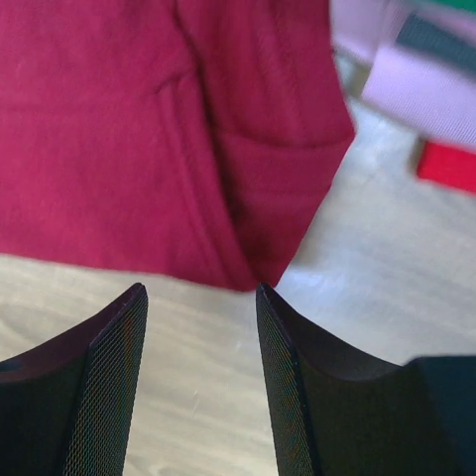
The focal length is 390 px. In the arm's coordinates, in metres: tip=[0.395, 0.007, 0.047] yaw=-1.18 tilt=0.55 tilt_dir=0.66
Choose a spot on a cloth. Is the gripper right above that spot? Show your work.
Cloth: at (151, 136)
Where the gripper would land: (207, 271)
Gap right in the picture ≈ -0.023 m
Gap up in the picture ≈ 0.056 m
Picture right, in the arm's axes = (cos(yaw), sin(yaw)) = (cos(-1.18), sin(-1.18)) = (0.381, -0.925)
Picture up, in the arm's axes = (-sin(yaw), cos(yaw)) = (0.925, 0.381)
Move = gap right × picture right + gap up × picture up = -0.023 × (0.381, -0.925) + 0.056 × (0.925, 0.381) = (0.043, 0.043) m
Goal = tip + move = (0.395, 0.007) + (0.043, 0.043) = (0.438, 0.050) m
Length of the move = √(0.043² + 0.043²) = 0.061 m
Lined up (within 0.02 m)? 0.061 ≥ 0.02, so no
